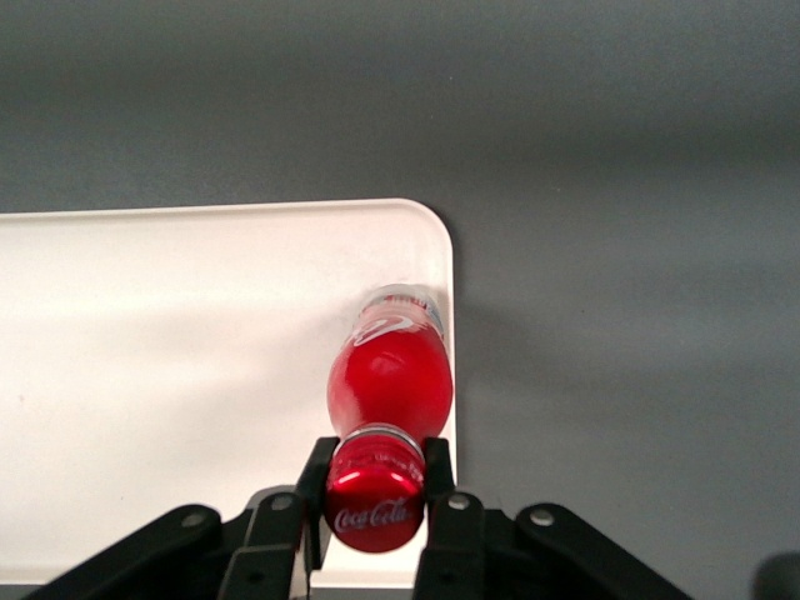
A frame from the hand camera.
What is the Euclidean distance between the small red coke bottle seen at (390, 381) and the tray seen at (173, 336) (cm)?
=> I'd say 22 cm.
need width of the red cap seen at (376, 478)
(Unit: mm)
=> My estimate is 24 mm.
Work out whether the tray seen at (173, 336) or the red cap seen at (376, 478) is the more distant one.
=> Farther: the tray
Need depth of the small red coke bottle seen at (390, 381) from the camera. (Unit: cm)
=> The camera is 17 cm from the small red coke bottle seen at (390, 381).
